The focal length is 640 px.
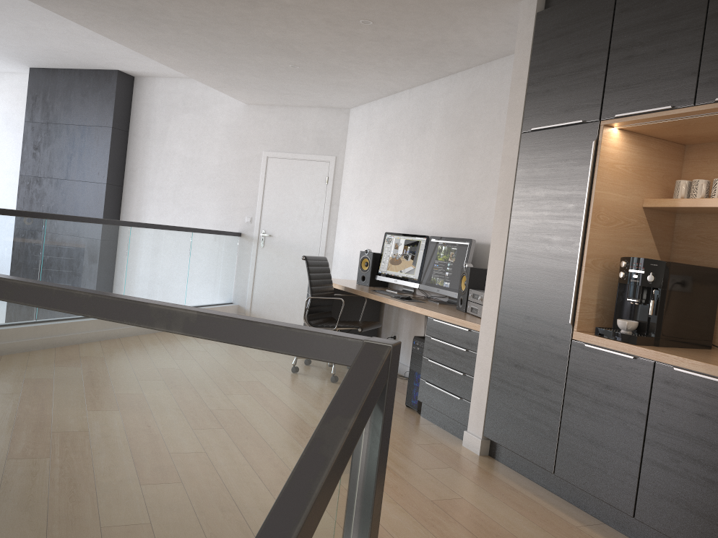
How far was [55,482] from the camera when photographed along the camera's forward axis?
4.45ft

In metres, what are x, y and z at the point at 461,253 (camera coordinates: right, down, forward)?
(0.79, -0.12, 4.90)

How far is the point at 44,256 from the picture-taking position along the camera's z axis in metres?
5.22

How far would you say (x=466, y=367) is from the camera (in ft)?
13.1

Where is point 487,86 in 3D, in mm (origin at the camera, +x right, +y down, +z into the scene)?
(1021, -1446, 5058)

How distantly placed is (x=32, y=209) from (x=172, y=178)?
6.87 ft

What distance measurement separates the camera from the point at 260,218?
312 inches

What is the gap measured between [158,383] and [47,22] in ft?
21.3

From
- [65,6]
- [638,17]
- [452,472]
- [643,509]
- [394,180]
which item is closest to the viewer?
[643,509]

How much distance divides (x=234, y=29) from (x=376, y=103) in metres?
2.20

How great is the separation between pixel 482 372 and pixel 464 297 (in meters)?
0.89

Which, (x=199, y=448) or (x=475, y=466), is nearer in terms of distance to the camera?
(x=199, y=448)

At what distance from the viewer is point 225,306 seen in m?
7.76

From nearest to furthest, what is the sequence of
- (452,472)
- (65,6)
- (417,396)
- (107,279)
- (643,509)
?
(643,509), (452,472), (417,396), (65,6), (107,279)

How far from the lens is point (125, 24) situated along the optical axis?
5.24 m

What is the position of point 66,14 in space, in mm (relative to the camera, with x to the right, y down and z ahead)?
(-2339, -2042, 5134)

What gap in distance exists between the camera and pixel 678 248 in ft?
11.1

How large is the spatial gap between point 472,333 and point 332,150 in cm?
419

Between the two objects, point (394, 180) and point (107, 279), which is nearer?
point (107, 279)

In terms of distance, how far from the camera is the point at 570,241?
326cm

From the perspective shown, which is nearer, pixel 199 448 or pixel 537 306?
pixel 199 448

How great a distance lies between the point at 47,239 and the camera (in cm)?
523

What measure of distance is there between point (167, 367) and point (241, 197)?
22.8ft
